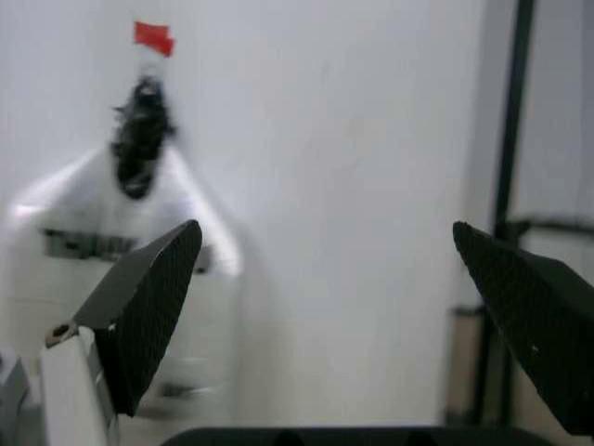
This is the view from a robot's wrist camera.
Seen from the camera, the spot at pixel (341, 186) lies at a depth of 47.2 cm.
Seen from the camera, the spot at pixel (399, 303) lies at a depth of 48.4 cm.
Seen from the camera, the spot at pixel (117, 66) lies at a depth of 44.3 cm.
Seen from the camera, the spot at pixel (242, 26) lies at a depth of 45.4 cm.
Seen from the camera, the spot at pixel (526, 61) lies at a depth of 81.0 cm.
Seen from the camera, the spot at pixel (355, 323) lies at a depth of 48.0 cm.
